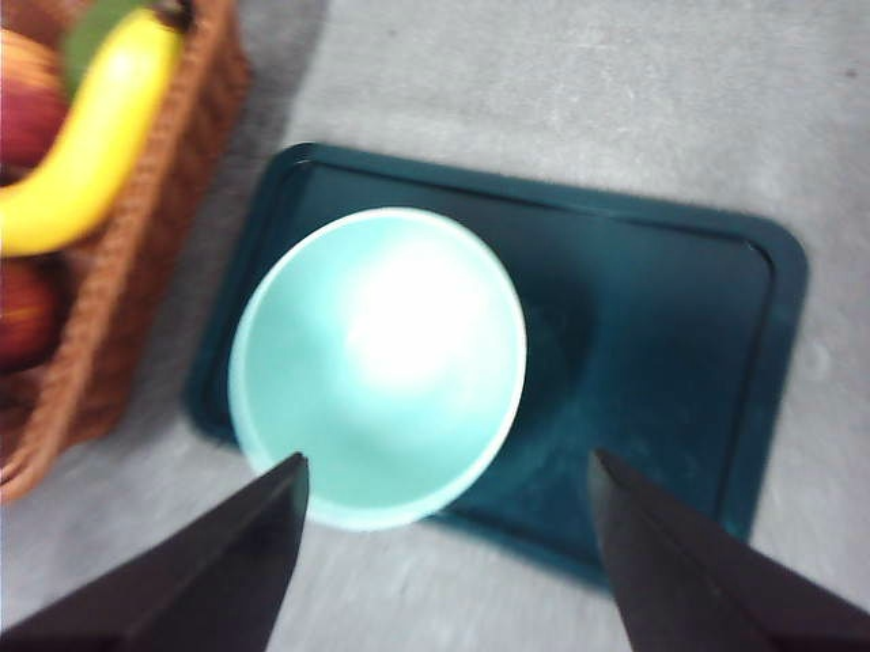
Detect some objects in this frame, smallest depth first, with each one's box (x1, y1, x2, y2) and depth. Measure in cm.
1. dark teal tray: [186, 144, 807, 581]; 26.1 cm
2. brown wicker basket: [0, 0, 250, 501]; 28.0 cm
3. light turquoise bowl: [228, 208, 526, 530]; 29.5 cm
4. yellow banana: [0, 8, 184, 257]; 29.8 cm
5. red apple: [0, 259, 64, 372]; 31.5 cm
6. green fruit: [61, 0, 147, 98]; 31.7 cm
7. red apple: [0, 29, 68, 167]; 32.1 cm

